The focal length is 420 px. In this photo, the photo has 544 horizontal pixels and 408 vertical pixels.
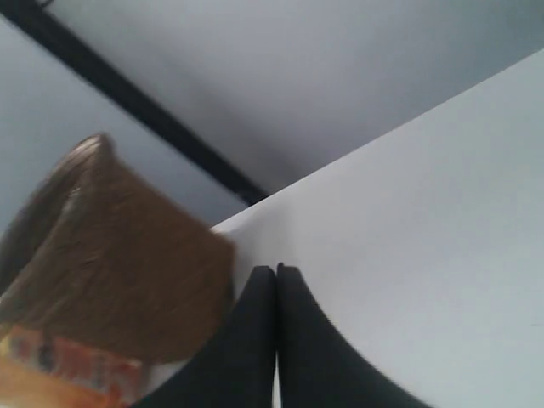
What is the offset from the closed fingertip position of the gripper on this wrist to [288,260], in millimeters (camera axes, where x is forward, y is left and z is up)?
(411, -21, -64)

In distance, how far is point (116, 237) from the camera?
0.436 m

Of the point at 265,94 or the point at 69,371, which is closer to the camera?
the point at 69,371

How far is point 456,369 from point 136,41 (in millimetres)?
828

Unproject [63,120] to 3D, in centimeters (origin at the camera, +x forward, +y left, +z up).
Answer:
(96.0, 47.1, 14.8)

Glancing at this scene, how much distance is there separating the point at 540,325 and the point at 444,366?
79mm

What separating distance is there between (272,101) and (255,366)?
940mm

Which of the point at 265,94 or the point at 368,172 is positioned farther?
the point at 265,94

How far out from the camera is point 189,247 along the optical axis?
50.7cm

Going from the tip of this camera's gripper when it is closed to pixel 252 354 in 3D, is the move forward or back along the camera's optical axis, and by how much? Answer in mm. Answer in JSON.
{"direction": "back", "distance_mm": 46}

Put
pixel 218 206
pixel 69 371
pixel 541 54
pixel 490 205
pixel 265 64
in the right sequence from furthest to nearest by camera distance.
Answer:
1. pixel 218 206
2. pixel 265 64
3. pixel 69 371
4. pixel 541 54
5. pixel 490 205

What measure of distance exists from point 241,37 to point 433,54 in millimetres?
404

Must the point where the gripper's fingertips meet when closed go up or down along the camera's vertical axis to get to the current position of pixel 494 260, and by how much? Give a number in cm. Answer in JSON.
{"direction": "down", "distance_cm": 3.4}

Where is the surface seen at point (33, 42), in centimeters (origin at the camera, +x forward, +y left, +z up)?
(82.7, 46.4, 28.0)

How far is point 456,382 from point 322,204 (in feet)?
0.869

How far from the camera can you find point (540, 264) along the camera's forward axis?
34.4 cm

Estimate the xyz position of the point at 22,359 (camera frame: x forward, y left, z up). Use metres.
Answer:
(0.503, 0.295, -0.208)

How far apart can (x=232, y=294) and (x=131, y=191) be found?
193 millimetres

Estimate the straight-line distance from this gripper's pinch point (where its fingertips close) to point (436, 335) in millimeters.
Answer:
299

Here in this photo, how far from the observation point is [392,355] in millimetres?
379

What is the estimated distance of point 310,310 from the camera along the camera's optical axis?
9.1 cm

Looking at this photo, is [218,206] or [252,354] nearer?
[252,354]

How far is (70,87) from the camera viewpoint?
90.0 centimetres

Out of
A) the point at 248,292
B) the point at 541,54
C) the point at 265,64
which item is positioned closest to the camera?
the point at 248,292

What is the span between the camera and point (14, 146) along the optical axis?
39.79 inches

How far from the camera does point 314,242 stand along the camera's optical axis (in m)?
0.519

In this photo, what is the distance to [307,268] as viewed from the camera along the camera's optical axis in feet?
1.652
